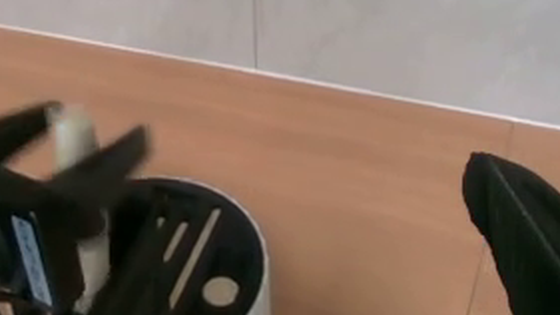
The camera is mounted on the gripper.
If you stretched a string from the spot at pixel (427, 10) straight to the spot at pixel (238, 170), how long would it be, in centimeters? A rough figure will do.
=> 27 centimeters
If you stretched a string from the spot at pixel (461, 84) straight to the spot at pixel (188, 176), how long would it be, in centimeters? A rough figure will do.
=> 34 centimeters
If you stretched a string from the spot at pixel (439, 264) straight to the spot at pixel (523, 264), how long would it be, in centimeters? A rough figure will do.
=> 54 centimeters
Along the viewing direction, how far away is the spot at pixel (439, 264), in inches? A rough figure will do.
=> 25 inches
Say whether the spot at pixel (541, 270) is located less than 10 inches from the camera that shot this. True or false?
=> True
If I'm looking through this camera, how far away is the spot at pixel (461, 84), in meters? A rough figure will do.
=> 0.80 meters
